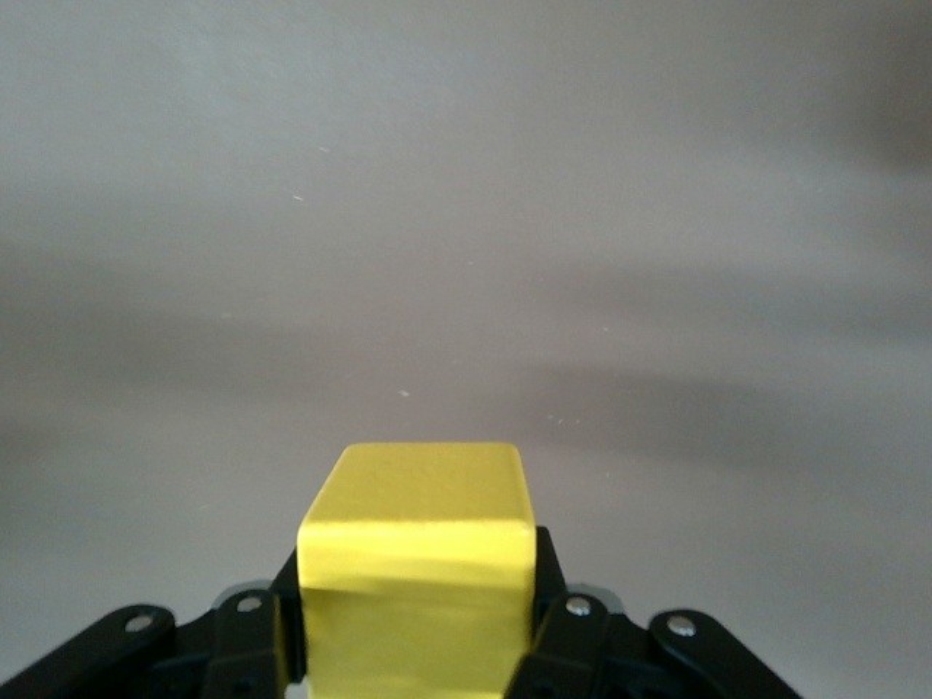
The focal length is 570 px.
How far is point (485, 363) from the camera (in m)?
0.378
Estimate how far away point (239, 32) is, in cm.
32.4
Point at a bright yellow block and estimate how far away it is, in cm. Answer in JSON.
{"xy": [415, 535], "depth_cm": 11.6}
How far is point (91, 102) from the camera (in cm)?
34.3
